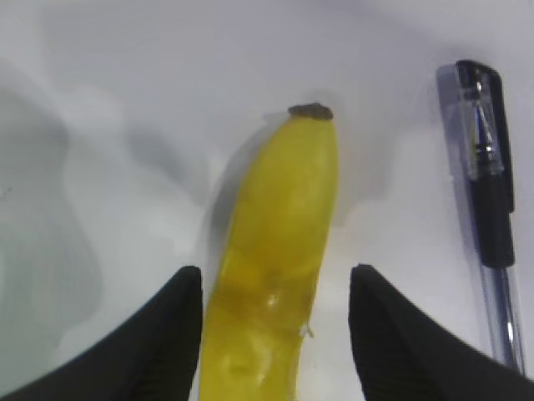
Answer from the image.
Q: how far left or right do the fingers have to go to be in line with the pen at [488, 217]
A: 70 mm to the right
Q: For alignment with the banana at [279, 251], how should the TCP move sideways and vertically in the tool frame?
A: 1 mm to the right; 9 mm up
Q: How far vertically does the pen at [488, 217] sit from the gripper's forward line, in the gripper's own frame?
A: 14 mm up
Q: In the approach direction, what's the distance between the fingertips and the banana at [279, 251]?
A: 9 mm
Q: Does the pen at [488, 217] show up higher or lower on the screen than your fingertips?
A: higher
